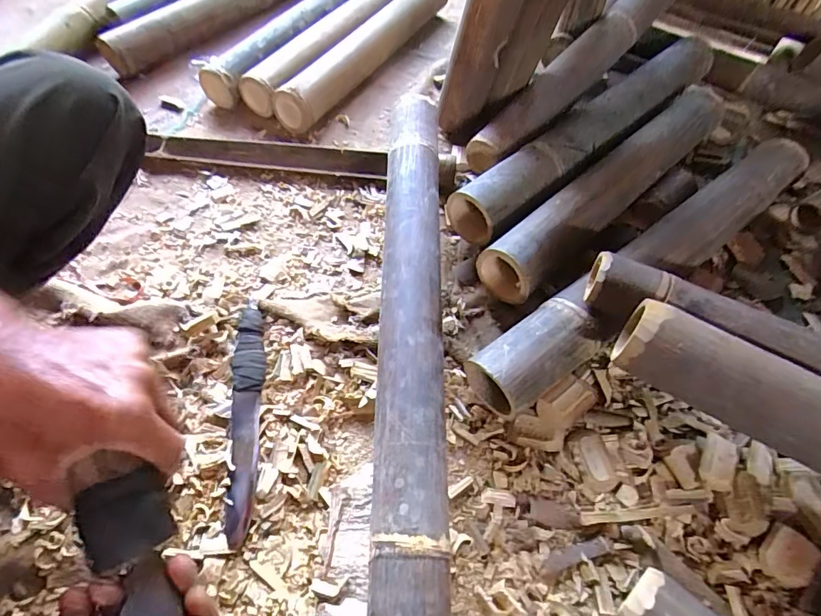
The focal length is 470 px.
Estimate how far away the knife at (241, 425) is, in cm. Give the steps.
Opposite edges: (251, 301), (241, 544)
Physical size parallel to the image plane ≈ 27.1 cm
Size in the image = √((251 − 241)² + (544 − 301)²) = 243 px
Depth = focal length × physical size ÷ size in the image = 470 × 27.1 ÷ 243 = 52.4 cm
